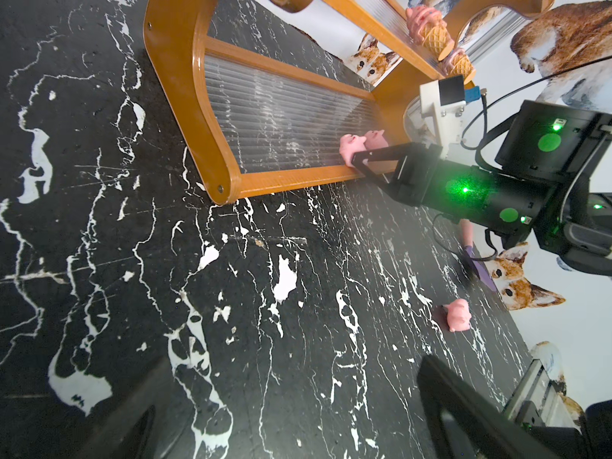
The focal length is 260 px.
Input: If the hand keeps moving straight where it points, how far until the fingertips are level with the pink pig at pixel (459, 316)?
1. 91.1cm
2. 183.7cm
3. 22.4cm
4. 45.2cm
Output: 3. 22.4cm
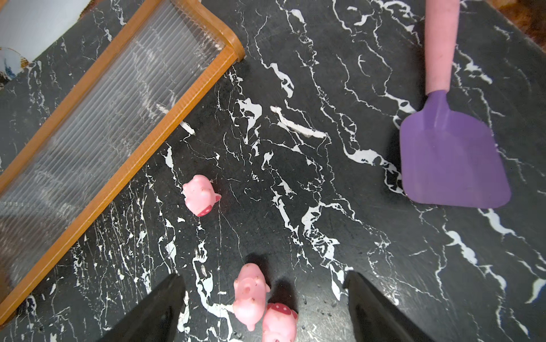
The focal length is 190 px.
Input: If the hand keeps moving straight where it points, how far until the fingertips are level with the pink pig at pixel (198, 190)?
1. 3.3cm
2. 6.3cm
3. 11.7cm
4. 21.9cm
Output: 3. 11.7cm
